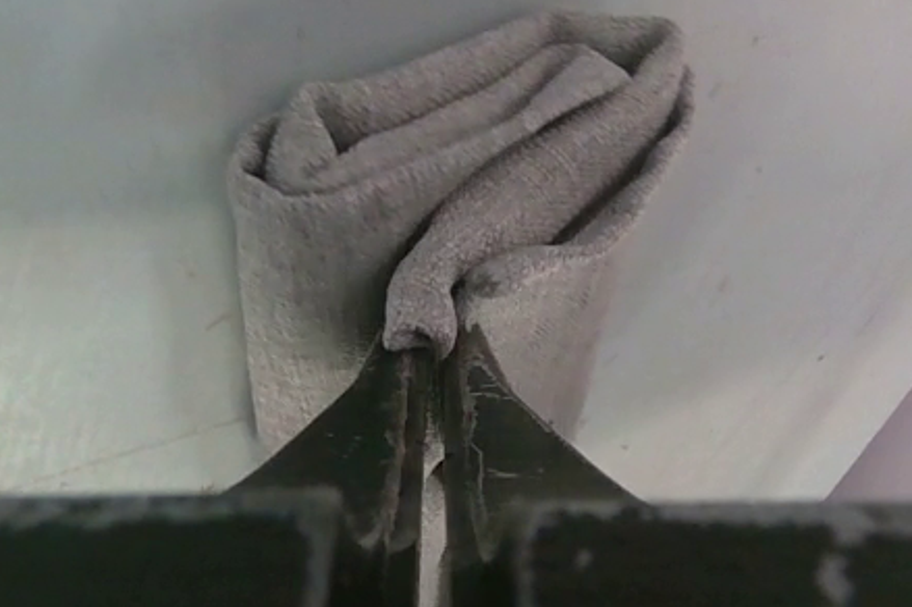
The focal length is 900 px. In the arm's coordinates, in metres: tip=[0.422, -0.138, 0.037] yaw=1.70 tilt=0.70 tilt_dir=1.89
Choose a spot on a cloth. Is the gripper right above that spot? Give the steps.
Cloth: at (480, 173)
Going straight down, the gripper lands at: (352, 249)
Gap right in the picture ≈ 0.017 m
Gap up in the picture ≈ 0.020 m
Picture right, in the arm's axes = (cos(yaw), sin(yaw)) = (cos(1.70), sin(1.70)) = (-0.129, 0.992)
Picture up, in the arm's axes = (-sin(yaw), cos(yaw)) = (-0.992, -0.129)
Move = gap right · picture right + gap up · picture up = 0.017 · (-0.129, 0.992) + 0.020 · (-0.992, -0.129) = (-0.022, 0.014) m
New position = tip + move = (0.422, -0.138) + (-0.022, 0.014) = (0.400, -0.124) m
Distance to move = √((-0.022)² + 0.014²) = 0.026 m
Lined up (within 0.02 m)? 0.026 ≥ 0.02, so no
